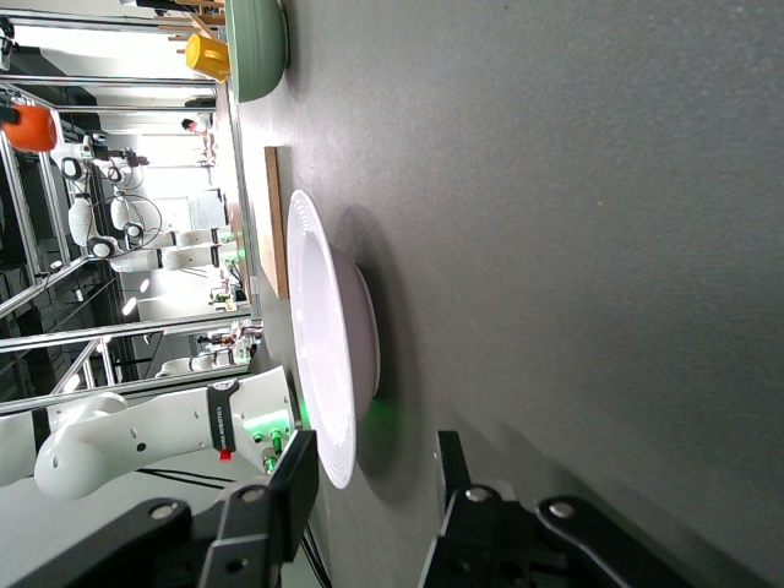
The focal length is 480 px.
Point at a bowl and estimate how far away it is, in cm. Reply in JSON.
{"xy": [336, 386], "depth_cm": 38.1}
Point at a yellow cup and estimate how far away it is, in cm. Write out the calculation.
Position in the image: (205, 54)
Endpoints: (202, 72), (216, 41)
Apparent size = sqrt((216 - 202)^2 + (72 - 41)^2) = 34 px
Real size ≈ 6.5 cm
Distance = focal length * real size / apparent size = 480 * 6.5 / 34 = 91.8 cm
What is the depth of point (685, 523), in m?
0.108
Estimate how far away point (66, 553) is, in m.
0.098
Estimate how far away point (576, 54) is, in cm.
12.1
